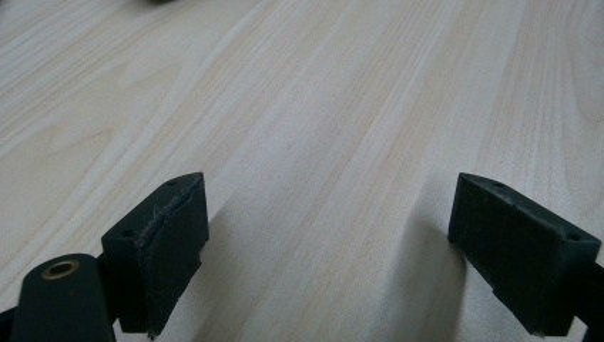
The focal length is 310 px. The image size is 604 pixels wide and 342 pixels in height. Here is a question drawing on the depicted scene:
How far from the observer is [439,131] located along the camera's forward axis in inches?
4.88

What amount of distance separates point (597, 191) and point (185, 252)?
142 mm

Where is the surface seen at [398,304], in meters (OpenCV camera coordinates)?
(0.030, 0.041, 0.095)

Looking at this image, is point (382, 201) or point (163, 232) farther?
point (382, 201)

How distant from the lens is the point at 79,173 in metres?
0.12

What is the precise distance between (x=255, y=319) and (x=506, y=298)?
0.07 metres

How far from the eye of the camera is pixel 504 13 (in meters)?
0.16

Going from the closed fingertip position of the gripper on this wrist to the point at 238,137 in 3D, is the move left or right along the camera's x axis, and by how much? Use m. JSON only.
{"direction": "left", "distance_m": 0.035}

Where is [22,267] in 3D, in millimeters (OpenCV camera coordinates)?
(-90, 31, 99)

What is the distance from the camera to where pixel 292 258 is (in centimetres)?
10.1

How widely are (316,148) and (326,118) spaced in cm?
1.5

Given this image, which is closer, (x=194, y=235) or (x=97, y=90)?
(x=194, y=235)

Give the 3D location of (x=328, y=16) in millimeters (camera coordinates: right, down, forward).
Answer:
(13, -78, 156)

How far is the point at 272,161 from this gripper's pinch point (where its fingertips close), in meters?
0.02

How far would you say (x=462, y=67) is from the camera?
140 millimetres

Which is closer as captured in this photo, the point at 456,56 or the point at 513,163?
the point at 513,163

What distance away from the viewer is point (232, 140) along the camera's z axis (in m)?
0.12

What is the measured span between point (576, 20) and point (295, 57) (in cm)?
14.3

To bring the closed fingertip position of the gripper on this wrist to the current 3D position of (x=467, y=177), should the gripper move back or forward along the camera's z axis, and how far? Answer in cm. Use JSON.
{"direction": "back", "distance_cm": 3.2}

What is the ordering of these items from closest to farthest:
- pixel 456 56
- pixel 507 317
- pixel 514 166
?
pixel 507 317 < pixel 514 166 < pixel 456 56

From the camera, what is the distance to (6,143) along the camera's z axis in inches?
4.73

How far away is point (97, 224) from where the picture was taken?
106mm

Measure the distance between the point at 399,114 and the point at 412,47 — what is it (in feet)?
0.14

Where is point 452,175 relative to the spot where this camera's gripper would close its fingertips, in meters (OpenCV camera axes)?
(0.046, -0.006, 0.001)

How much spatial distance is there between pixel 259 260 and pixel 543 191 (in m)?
0.10

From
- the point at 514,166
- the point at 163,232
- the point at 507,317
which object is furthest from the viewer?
the point at 514,166

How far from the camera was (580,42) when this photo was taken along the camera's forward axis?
148mm
